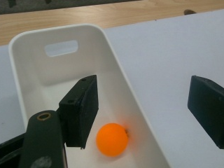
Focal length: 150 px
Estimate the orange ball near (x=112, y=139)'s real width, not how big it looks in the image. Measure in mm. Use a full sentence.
A gripper closing on the orange ball near (x=112, y=139) needs an opening of about 41 millimetres.
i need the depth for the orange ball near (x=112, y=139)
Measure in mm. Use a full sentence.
The z-distance from the camera to the orange ball near (x=112, y=139) is 191 millimetres.
